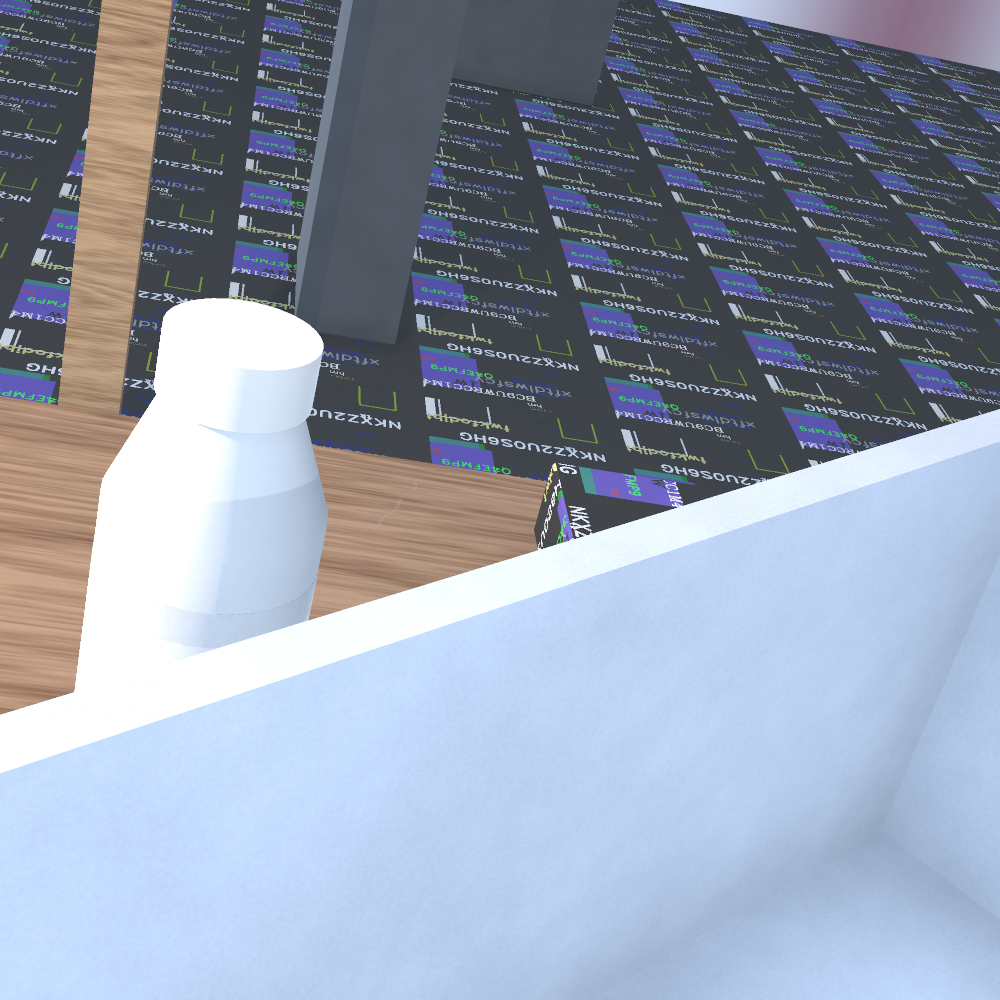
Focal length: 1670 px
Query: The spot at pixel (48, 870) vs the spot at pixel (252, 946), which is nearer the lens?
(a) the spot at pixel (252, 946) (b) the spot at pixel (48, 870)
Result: (b)
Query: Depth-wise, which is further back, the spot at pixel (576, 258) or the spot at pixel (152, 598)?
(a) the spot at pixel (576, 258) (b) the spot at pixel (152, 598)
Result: (a)
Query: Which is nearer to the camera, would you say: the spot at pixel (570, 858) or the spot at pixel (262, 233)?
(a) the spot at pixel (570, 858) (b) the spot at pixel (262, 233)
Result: (a)
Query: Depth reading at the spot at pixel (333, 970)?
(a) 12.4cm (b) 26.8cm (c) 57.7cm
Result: (b)
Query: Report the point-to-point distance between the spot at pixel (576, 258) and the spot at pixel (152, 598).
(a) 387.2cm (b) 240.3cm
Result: (b)
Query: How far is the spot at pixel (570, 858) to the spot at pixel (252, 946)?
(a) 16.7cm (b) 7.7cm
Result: (b)
